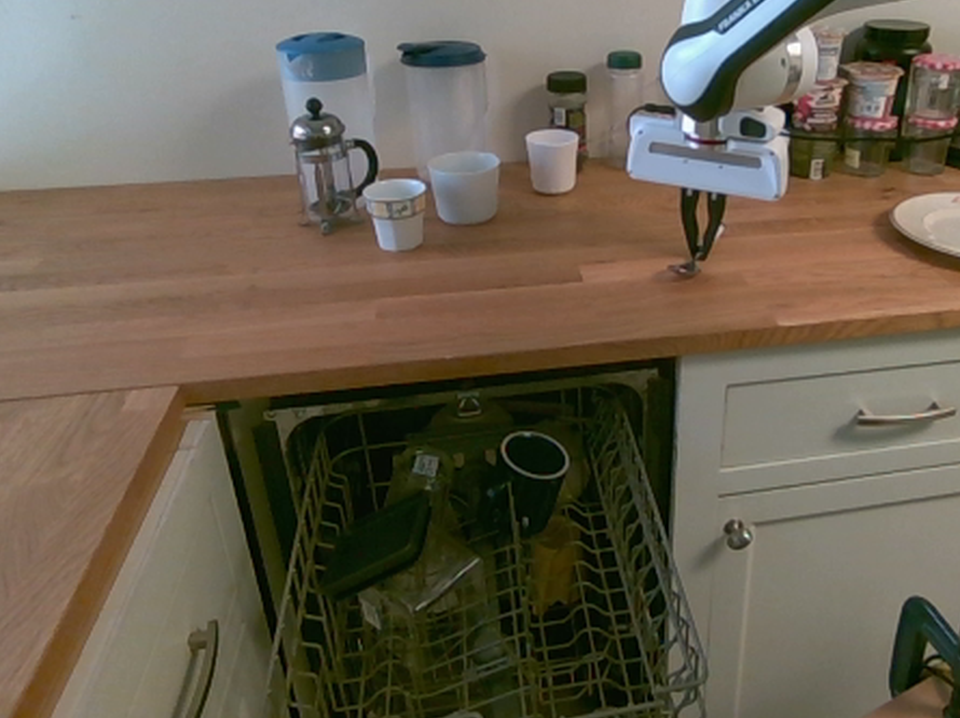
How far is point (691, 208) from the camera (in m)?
1.096
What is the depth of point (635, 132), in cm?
107.5
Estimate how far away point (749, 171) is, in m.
1.038
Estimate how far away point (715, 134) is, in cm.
101.2
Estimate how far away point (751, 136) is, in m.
1.004
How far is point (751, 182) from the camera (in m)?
1.043
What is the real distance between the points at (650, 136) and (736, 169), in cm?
11.4
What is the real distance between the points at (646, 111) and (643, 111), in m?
0.003
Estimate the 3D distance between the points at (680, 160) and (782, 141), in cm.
12.4
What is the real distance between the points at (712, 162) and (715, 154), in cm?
1.1
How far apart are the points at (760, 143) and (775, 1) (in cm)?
25.3
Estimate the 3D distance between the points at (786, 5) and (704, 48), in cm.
10.2
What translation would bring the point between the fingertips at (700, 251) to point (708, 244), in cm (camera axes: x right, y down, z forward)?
0.9, -0.8, -2.2
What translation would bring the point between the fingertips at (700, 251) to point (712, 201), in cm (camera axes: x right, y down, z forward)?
1.0, -6.1, -4.9
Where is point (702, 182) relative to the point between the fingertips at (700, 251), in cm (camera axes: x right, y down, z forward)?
-0.5, -8.4, -6.3
